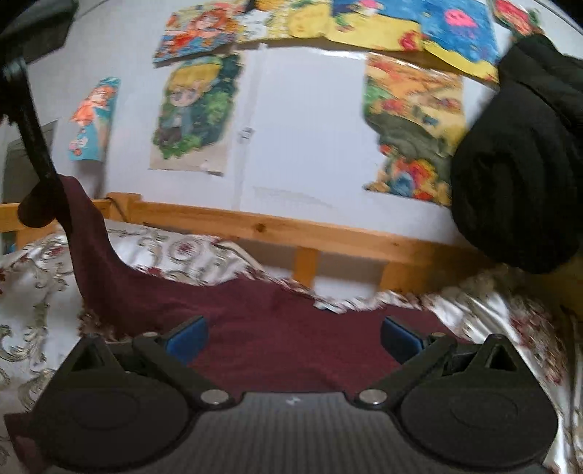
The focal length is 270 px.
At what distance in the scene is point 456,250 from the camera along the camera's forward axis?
0.51 m

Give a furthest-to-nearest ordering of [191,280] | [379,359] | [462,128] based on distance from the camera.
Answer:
[462,128], [191,280], [379,359]

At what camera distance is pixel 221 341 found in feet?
1.03

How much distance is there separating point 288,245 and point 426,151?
15.47 inches

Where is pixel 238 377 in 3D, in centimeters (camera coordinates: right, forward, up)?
(-6.0, 26.3, -13.1)

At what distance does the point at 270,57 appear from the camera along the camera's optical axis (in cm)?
58.2

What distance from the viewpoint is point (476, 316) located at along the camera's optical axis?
1.129ft

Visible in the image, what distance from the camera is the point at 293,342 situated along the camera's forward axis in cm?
32.9

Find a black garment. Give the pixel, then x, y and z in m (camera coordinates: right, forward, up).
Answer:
(520, 164), at (0.304, 0.257, 0.119)

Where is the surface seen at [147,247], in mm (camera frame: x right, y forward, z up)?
(-268, 445, 12)

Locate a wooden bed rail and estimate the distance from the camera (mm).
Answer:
[276, 230], 580 mm

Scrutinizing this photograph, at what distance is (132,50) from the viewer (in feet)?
2.11

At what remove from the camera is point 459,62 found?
482 millimetres

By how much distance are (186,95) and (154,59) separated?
23.9 centimetres

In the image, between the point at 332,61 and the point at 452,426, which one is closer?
the point at 452,426

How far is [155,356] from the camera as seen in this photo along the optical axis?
7.1cm

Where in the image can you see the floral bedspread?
(33,291)

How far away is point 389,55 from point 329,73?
0.17 metres

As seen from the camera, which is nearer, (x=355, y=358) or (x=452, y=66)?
(x=355, y=358)

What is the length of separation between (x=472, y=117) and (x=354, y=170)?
353 millimetres
